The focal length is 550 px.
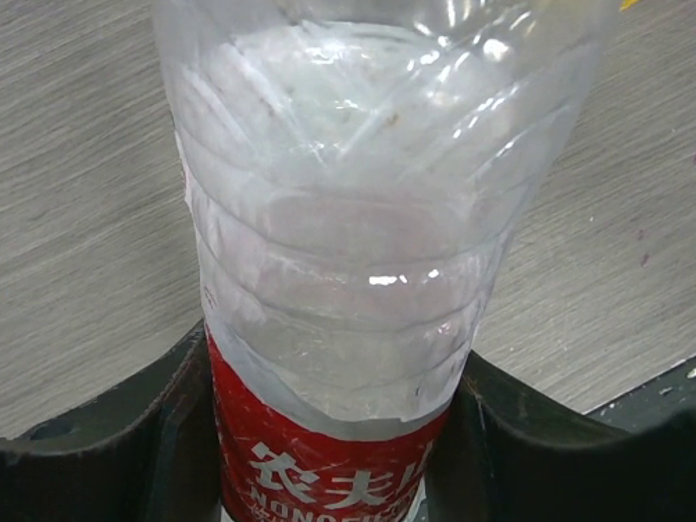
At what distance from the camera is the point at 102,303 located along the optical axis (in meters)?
0.30

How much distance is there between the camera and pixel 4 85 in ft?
0.97

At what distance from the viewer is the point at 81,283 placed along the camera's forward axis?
0.995 feet

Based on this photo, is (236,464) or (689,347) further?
(689,347)

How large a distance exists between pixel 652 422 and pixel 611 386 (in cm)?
3.7

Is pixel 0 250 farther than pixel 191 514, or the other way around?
pixel 0 250

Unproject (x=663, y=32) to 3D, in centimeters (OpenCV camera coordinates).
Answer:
(19.4, -14.1, 33.6)

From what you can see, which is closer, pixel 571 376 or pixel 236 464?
pixel 236 464

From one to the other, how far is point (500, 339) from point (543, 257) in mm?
56

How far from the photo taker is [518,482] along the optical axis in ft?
0.21

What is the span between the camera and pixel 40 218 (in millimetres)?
301

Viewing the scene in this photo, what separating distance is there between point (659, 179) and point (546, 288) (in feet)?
0.32

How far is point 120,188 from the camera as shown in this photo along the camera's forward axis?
305mm

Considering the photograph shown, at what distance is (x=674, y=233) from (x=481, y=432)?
0.32 m

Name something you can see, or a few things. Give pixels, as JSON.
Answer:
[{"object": "label", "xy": [336, 482]}]

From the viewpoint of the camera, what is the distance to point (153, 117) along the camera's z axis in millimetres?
306

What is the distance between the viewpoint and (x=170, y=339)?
1.014 feet

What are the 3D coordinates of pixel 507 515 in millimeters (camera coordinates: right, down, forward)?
(20, 32, 68)
